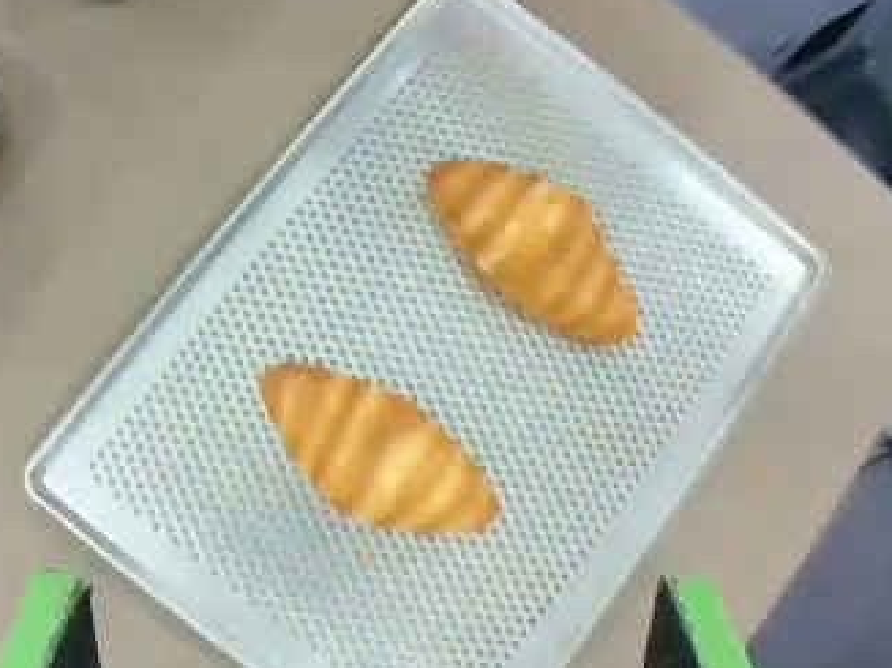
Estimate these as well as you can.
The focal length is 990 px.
Looking at the picture, what's the actual width of the perforated metal tray @ column 418, row 644? In cm, please.
For the perforated metal tray @ column 418, row 644, the width is 41.0cm.

Across, is the golden croissant @ column 364, row 443 bigger than 10cm? Answer yes or no.
no

Along whichever side is longest, how long is the golden croissant @ column 364, row 443? In cm, please.
The maximum extent of the golden croissant @ column 364, row 443 is roughly 12.4cm.

the depth at the golden croissant @ column 364, row 443? In cm, please.
Relative to the camera, the golden croissant @ column 364, row 443 sits at a depth of 50.4cm.

